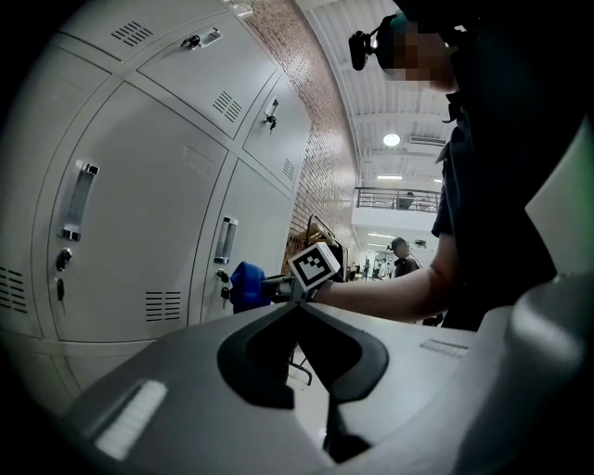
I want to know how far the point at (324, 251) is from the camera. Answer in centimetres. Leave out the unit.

24.7

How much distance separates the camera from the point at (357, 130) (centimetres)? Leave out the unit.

355.2

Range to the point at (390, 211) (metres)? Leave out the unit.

4.116

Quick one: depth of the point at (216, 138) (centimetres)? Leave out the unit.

23.7

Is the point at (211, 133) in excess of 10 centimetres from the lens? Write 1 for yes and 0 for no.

1

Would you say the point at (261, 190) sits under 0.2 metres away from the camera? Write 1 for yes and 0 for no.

0

